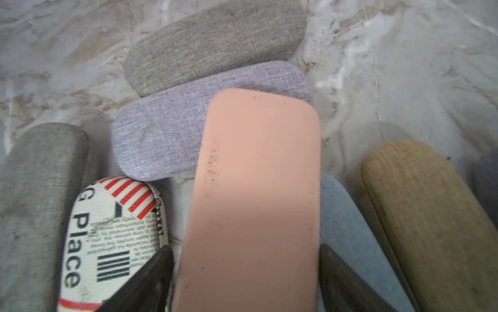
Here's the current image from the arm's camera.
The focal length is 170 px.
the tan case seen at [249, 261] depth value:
7.8 cm
